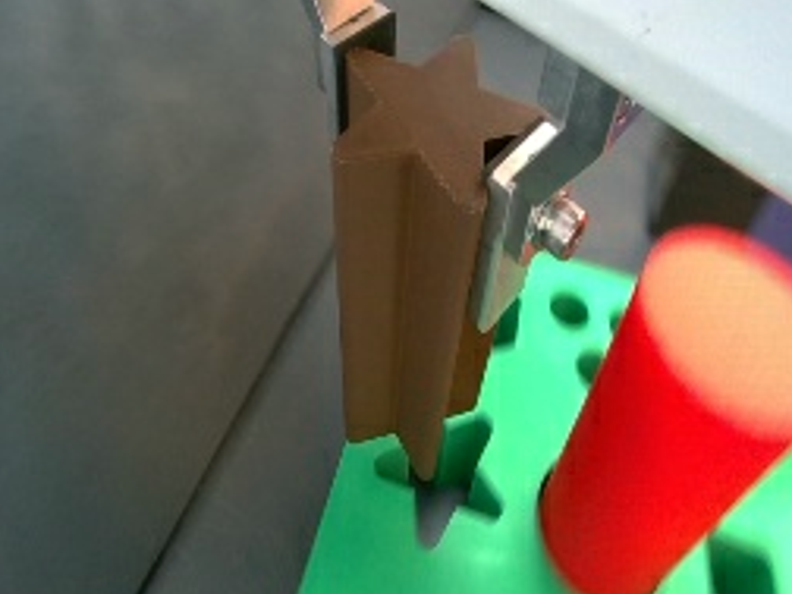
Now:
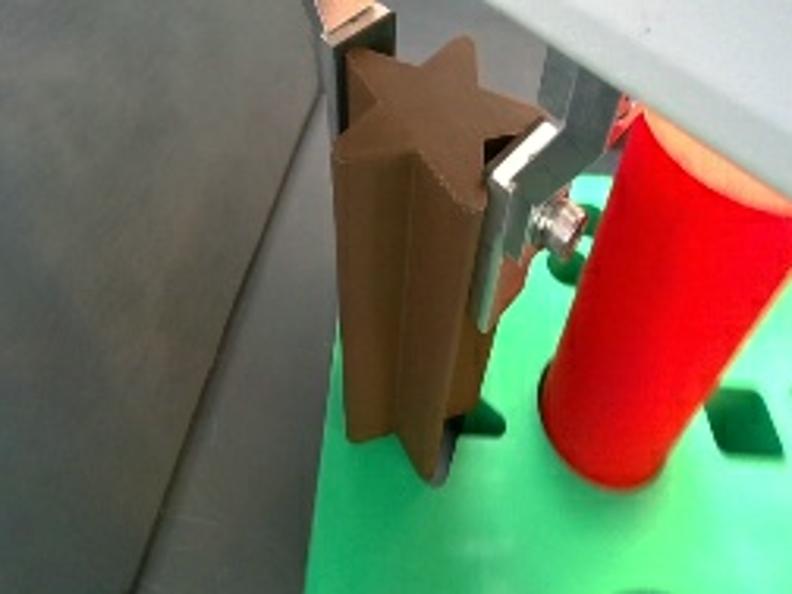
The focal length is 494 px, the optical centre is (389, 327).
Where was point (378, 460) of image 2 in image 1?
[380, 506]
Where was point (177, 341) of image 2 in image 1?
[234, 342]
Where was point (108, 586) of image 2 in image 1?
[144, 540]
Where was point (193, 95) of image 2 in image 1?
[282, 125]
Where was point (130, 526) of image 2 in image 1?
[169, 494]
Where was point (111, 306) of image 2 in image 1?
[183, 301]
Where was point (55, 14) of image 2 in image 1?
[177, 44]
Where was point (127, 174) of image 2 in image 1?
[214, 188]
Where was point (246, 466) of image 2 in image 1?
[275, 470]
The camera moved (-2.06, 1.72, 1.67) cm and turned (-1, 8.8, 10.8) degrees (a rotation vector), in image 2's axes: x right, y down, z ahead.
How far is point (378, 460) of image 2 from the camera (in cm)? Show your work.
Match in image 1: (380, 506)
Lens distortion: small, but non-square pixels can throw off triangulation
Depth ≈ 18.7 cm
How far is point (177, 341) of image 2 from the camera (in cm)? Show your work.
Match in image 1: (234, 342)
Lens distortion: small
Corrected for the turn = (234, 342) rotated by (1, -8.8, -10.8) degrees = (152, 372)
Shift in y = 372 − 341 = 31 px
Pixels from centre = 372 − 327 = 45 px
Depth = (focal length × move down − pixels from centre × move ahead) / shift = (494 × 1.72 − 45 × 1.67) / 31 = (849.68 − 75.15) / 31 = 774.53 / 31 = 25.0 cm
